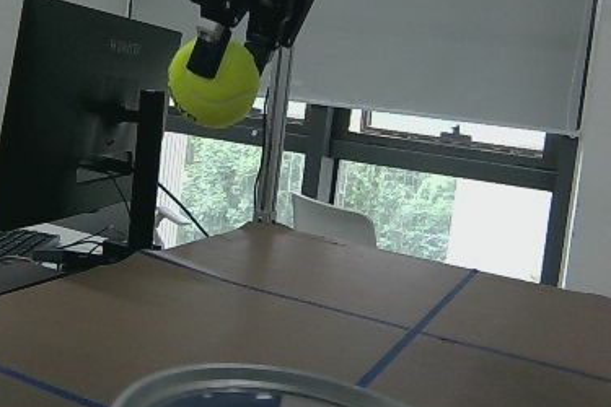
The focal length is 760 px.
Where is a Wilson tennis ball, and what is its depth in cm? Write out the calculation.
Pixel: (219, 103)
Endpoints: (168, 84), (258, 84)
Size in the image = 258 - 168 = 90 px
Physical size ≈ 6.2 cm
Depth = focal length × physical size / size in the image = 760 × 6.2 / 90 = 52.4 cm
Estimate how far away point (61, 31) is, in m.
1.02
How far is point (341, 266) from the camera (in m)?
1.15
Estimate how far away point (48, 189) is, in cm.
105.2
